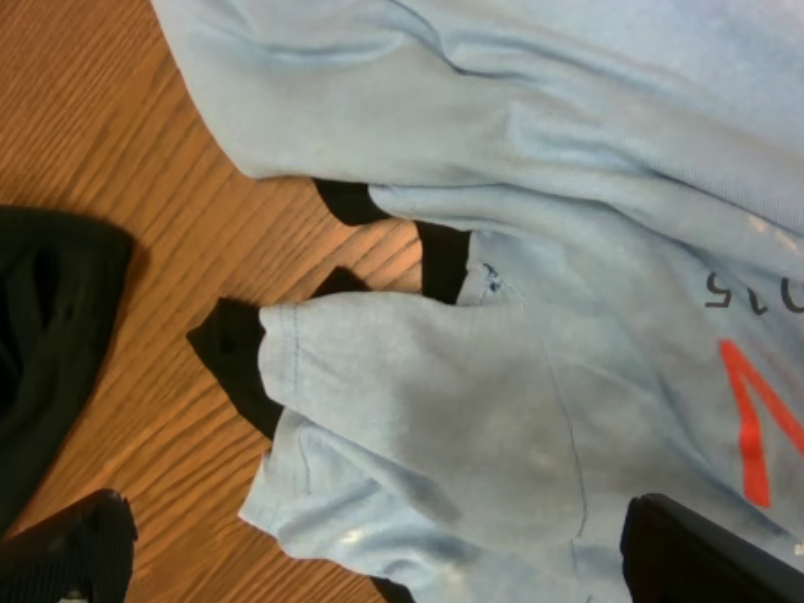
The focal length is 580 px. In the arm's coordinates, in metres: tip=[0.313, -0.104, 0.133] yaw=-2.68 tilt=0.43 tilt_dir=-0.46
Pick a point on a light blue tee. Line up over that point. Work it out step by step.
Light blue tee: at (677, 149)
Where the gripper would land: (461, 385)
Offset right in the image ~ 0.066 m
Offset up in the image ~ 0.078 m
Image right, in the arm's axes = (cos(yaw), sin(yaw)) = (cos(-2.68), sin(-2.68)) = (-0.895, -0.445)
Image up, in the arm's axes = (-sin(yaw), cos(yaw)) = (0.445, -0.895)
Move = offset right * image right + offset up * image up = 0.066 * (-0.895, -0.445) + 0.078 * (0.445, -0.895) = (-0.024, -0.099) m
New position = tip + move = (0.313, -0.104) + (-0.024, -0.099) = (0.289, -0.203) m
Length of the move = sqrt((-0.024)**2 + (-0.099)**2) = 0.102 m
Lined up to begin with (within 0.02 m)? 0.102 >= 0.02, so no
